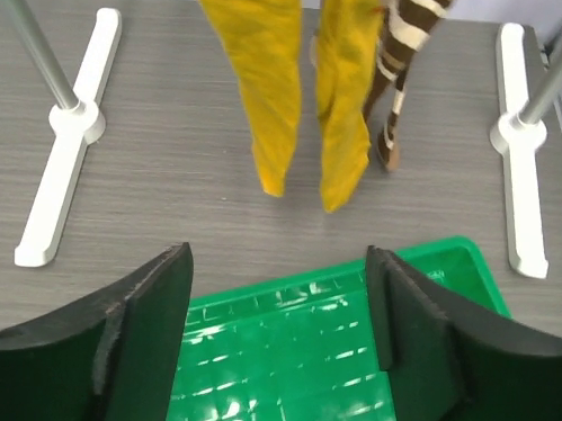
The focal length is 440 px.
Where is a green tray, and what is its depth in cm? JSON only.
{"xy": [282, 394], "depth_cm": 40.4}
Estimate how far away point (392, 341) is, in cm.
12.2
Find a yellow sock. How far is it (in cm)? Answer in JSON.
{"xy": [349, 26], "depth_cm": 21.6}
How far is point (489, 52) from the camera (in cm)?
61.9
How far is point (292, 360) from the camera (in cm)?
41.7
